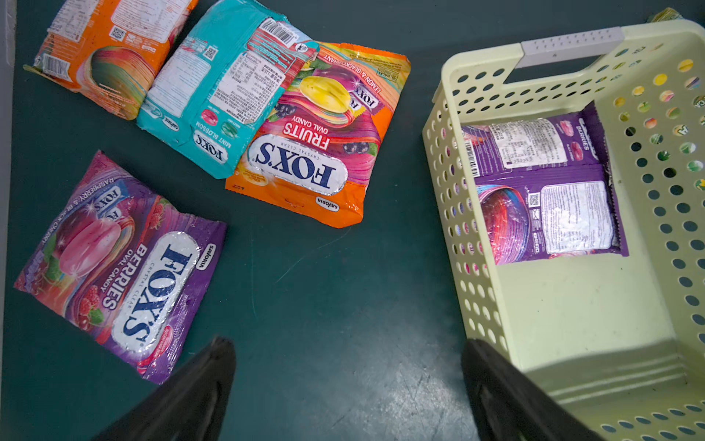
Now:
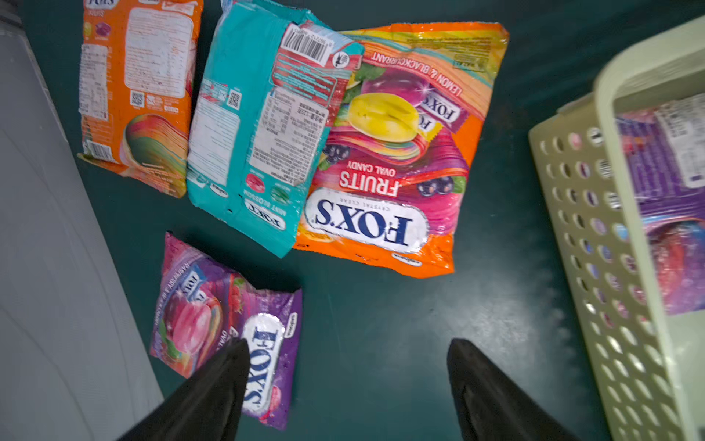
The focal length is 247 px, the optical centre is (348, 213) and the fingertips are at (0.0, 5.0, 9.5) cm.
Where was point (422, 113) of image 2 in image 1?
[353, 97]
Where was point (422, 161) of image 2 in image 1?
[348, 128]
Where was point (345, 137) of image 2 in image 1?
[294, 100]
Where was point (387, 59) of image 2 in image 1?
[334, 61]
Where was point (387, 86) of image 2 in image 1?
[331, 74]
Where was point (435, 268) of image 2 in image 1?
[349, 214]
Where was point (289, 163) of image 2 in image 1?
[244, 105]
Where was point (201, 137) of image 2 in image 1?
[169, 75]
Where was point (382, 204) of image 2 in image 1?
[314, 153]
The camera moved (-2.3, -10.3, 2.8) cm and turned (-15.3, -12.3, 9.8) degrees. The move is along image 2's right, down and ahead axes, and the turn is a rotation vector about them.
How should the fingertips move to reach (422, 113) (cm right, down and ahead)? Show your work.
Match in image 1: (353, 97)
Lens distortion: small
Without the rotation = (353, 97) rotated by (15.3, 12.3, -9.8) degrees = (382, -5)
Shift in y = -5 - 113 = -118 px
Pixels from centre = -5 - 213 = -218 px
Depth = (focal length * move down - pixels from centre * move ahead) / shift = (247 * (-10.3) - (-218) * 2.8) / (-118) = (-2544.1 - (-610.4)) / (-118) = -1933.7 / (-118) = 16.4 cm
Right of the camera ≈ 4.9 cm
Down from the camera ≈ -6.2 cm
Offset = (right, down, depth) - fingertips = (4.9, -6.2, 16.4) - (0.0, 5.0, 9.5) = (4.9, -11.2, 6.9) cm
Between the fingers? no
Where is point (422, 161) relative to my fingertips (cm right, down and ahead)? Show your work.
Match in image 1: (348, 128)
Lens distortion: small
Without the rotation = (348, 128) rotated by (15.3, 12.3, -9.8) degrees = (382, 39)
Shift in y = 39 - 161 = -122 px
Pixels from centre = 39 - 213 = -174 px
Depth = (focal length * move down - pixels from centre * move ahead) / shift = (247 * (-10.3) - (-174) * 2.8) / (-122) = (-2544.1 - (-487.2)) / (-122) = -2056.9 / (-122) = 16.9 cm
Right of the camera ≈ 5.0 cm
Down from the camera ≈ -3.3 cm
Offset = (right, down, depth) - fingertips = (5.0, -3.3, 16.9) - (0.0, 5.0, 9.5) = (5.0, -8.3, 7.4) cm
Between the fingers? no
